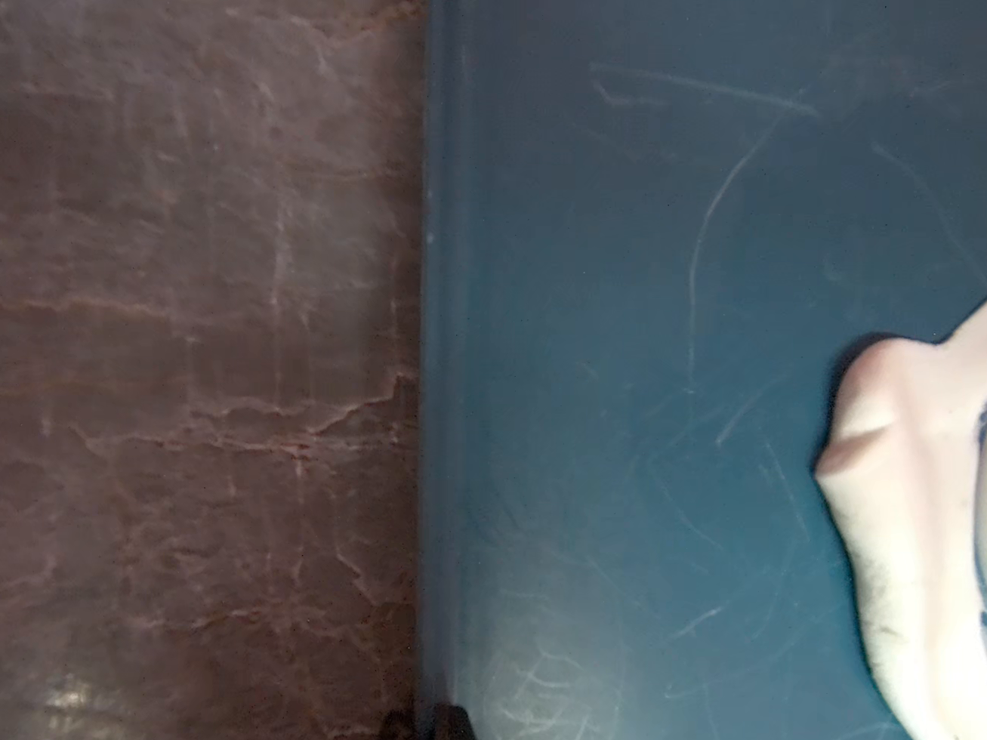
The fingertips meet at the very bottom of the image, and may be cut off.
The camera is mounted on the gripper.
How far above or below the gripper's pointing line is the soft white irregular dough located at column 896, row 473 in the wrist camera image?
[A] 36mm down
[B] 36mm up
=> [B]
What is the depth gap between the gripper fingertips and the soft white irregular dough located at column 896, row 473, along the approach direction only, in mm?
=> 28mm
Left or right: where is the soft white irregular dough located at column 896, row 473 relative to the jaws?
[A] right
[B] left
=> [A]
